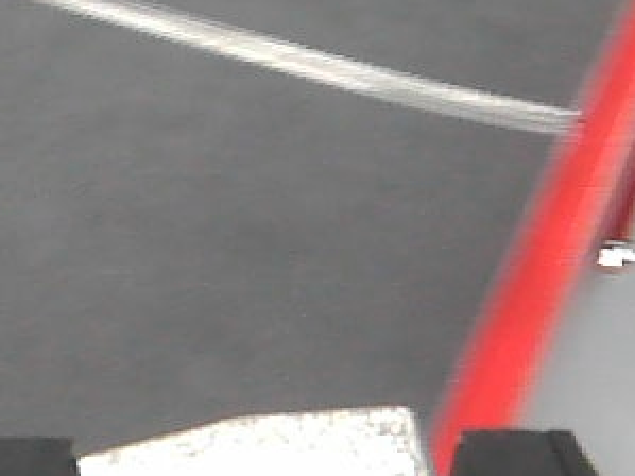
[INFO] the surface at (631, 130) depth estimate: 68.7 cm
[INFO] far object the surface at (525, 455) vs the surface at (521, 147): The surface at (521, 147)
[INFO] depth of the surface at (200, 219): 63.6 cm
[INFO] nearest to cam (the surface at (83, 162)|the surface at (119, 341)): The surface at (119, 341)
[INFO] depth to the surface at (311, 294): 59.6 cm
